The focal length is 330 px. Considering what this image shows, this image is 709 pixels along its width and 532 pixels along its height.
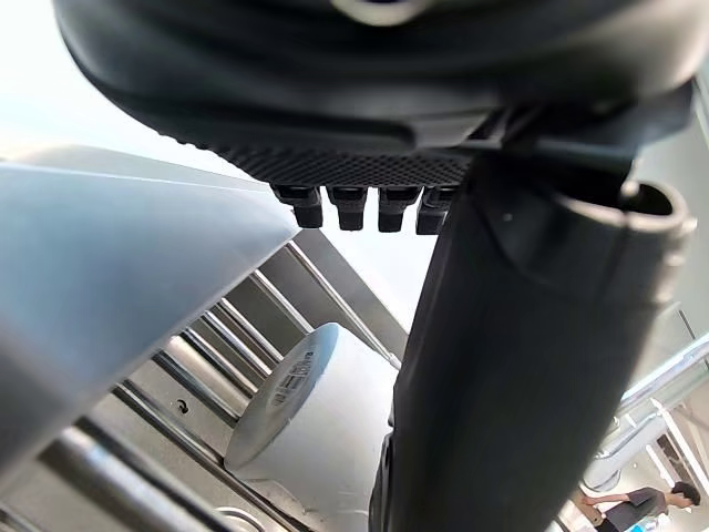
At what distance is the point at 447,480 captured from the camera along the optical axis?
61 mm

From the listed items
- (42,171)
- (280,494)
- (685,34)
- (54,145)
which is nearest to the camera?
(685,34)

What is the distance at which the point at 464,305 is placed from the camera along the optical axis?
54mm

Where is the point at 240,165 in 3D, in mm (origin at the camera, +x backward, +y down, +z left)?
(-76, -26, 29)

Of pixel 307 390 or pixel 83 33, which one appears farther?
pixel 307 390

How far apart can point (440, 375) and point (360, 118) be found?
0.145 feet

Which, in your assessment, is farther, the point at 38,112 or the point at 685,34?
the point at 38,112

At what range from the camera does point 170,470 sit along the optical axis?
187 mm

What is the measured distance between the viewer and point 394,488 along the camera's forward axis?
0.07 metres

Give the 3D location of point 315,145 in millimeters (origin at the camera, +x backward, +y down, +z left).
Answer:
(-56, -23, 9)

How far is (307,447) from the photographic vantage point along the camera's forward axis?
130 millimetres

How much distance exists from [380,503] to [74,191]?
0.325 feet

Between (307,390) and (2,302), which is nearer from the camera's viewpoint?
(2,302)

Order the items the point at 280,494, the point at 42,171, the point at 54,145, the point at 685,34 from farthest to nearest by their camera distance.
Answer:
the point at 280,494, the point at 54,145, the point at 42,171, the point at 685,34

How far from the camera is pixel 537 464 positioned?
0.06 m

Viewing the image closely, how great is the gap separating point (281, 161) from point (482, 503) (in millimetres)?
79

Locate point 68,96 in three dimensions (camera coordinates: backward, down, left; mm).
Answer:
(-110, -62, 102)

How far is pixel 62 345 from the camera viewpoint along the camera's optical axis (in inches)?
1.75

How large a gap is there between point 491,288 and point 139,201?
83 millimetres

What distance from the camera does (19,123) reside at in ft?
0.28

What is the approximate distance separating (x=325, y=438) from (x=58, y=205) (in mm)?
113

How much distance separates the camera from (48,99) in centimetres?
10.0
